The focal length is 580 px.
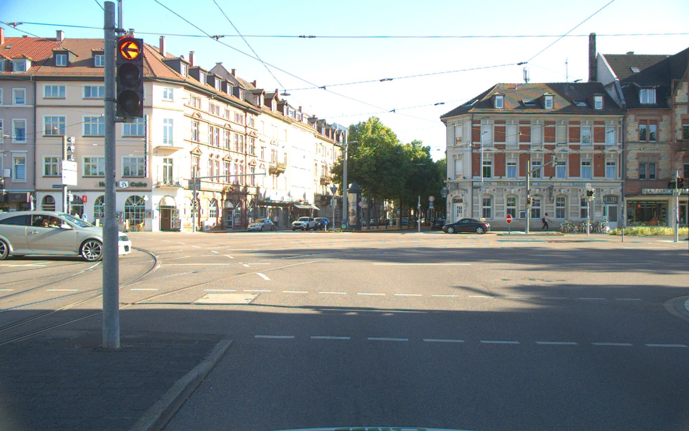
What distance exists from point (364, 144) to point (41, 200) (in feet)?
113

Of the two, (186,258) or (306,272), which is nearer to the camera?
(306,272)

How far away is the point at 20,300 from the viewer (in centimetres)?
938

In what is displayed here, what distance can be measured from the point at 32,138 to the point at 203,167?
54.5 ft

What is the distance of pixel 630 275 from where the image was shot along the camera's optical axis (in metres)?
14.6

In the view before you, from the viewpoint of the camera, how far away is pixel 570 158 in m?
58.1

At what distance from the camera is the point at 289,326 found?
7.63m

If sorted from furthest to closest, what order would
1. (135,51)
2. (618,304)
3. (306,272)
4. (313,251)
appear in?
1. (313,251)
2. (306,272)
3. (618,304)
4. (135,51)

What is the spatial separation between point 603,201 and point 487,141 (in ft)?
42.0

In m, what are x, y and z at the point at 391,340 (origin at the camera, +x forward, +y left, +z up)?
(6.86, -0.49, -1.45)

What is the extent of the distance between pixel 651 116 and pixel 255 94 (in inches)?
1874

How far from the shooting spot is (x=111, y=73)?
6132mm

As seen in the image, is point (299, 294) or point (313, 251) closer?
point (299, 294)

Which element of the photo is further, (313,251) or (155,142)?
(155,142)

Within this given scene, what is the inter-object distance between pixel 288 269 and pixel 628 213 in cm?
5305

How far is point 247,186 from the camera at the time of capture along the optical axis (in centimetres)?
7337

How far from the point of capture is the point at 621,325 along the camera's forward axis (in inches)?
324

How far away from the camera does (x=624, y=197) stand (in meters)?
58.1

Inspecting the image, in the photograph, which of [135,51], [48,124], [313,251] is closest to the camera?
[135,51]

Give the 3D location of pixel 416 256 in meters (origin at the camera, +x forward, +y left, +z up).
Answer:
(19.30, -2.20, -1.42)

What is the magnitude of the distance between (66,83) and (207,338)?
5827cm

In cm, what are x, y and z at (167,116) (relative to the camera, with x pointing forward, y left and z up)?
(5786, 1824, 904)

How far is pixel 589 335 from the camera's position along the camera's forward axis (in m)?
7.47
